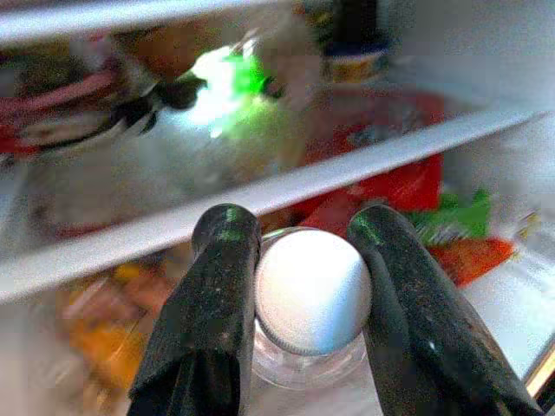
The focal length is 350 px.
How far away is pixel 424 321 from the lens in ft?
0.198

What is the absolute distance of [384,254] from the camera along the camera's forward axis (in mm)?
76

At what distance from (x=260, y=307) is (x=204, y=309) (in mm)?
19

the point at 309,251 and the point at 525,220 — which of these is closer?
the point at 309,251

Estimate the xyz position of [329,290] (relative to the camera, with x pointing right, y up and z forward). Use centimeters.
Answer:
(1.1, -1.9, 7.8)

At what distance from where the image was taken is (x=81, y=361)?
13.19 inches

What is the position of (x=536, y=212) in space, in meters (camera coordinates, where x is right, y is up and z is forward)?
(0.306, -0.008, 0.424)

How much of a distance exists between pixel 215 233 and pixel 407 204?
0.343 m

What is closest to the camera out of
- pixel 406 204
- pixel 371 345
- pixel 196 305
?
pixel 196 305

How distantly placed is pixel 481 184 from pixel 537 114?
107 millimetres

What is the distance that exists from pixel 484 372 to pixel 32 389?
351 millimetres

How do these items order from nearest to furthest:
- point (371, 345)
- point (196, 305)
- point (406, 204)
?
point (196, 305), point (371, 345), point (406, 204)

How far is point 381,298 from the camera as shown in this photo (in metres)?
0.074

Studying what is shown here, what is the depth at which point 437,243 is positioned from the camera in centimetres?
41.9

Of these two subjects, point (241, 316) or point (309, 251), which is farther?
point (309, 251)

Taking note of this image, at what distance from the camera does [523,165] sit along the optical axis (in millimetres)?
417

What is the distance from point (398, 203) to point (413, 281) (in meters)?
0.334

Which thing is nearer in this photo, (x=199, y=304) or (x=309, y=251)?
(x=199, y=304)

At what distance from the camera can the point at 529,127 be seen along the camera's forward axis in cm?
39.8

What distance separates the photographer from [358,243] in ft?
0.290

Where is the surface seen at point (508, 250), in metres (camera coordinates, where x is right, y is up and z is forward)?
(0.290, -0.057, 0.451)

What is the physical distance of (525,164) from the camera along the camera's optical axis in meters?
0.414

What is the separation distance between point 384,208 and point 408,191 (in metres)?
0.313
